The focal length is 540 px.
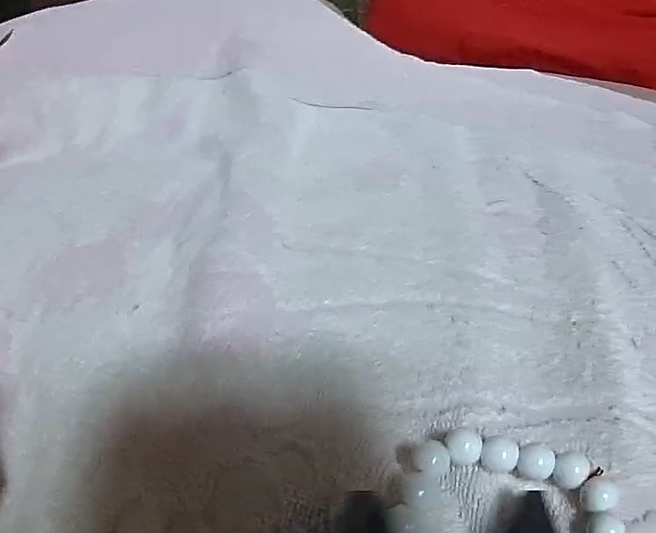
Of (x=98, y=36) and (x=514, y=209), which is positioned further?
(x=98, y=36)

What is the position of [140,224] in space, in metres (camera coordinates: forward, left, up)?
(0.251, 0.091, 0.023)

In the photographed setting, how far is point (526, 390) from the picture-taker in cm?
14.7

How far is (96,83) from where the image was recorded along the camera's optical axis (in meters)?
0.416

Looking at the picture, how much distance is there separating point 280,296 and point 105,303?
0.074 m

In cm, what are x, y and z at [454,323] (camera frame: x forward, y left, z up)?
(17.3, -4.1, -1.8)

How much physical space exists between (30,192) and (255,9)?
252mm

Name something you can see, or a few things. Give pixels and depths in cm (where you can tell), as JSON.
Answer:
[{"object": "pale pink textured towel", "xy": [353, 257], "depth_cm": 20.8}, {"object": "bead bracelet", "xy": [504, 459]}]

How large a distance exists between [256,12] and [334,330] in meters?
0.374

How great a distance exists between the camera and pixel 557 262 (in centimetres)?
19.9

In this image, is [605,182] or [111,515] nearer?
[111,515]

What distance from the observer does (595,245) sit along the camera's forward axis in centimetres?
20.8

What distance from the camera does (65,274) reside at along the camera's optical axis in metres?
0.227

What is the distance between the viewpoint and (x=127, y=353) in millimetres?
177

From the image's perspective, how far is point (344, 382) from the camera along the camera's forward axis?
156 mm

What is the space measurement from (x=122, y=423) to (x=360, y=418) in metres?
0.074

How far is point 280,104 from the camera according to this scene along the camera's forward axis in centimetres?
35.0

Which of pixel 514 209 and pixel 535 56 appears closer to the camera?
pixel 514 209
